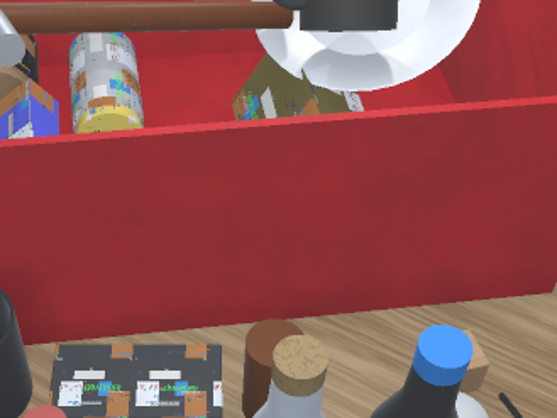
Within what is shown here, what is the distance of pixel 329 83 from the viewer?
33.18 inches

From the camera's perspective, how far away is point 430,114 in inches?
26.20

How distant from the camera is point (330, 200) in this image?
0.708 m

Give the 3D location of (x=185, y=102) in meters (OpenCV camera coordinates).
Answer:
(-0.102, -0.115, 1.007)

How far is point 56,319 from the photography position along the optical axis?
74.8 centimetres

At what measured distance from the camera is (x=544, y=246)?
794mm

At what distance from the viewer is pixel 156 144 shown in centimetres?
63.8

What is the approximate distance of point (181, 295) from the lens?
2.478 ft

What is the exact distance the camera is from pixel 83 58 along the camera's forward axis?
0.943m

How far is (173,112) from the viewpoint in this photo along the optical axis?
0.993 m

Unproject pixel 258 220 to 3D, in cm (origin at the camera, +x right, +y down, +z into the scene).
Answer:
(-1.6, 0.9, 70.9)
